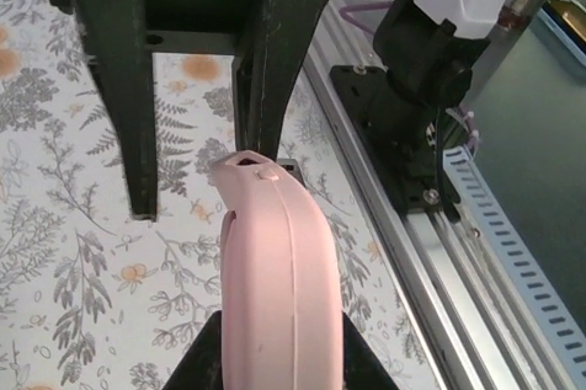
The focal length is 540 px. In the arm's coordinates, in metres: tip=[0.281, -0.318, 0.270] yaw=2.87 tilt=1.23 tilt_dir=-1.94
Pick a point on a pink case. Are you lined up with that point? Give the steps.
Pink case: pixel (281, 278)
Where the gripper would land if lowered vertically: (277, 340)
Gap right in the picture ~ -0.007 m
Gap up in the picture ~ -0.007 m (as if seen from straight overhead; perspective puts the point's pixel above the landing spot)
Picture right, in the arm's axes = (cos(yaw), sin(yaw)) = (cos(2.87), sin(2.87)) = (-0.963, 0.268)
Picture up, in the arm's axes = (-sin(yaw), cos(yaw)) = (-0.268, -0.963)
Move = gap right * picture right + gap up * picture up = -0.007 * (-0.963, 0.268) + (-0.007) * (-0.268, -0.963) = (0.009, 0.005) m
Target = tip + move = (0.281, -0.318) + (0.009, 0.005) = (0.290, -0.313) m
Length of the move = sqrt(0.009**2 + 0.005**2) = 0.010 m
Lined up (within 0.02 m)? 0.010 < 0.02, so yes
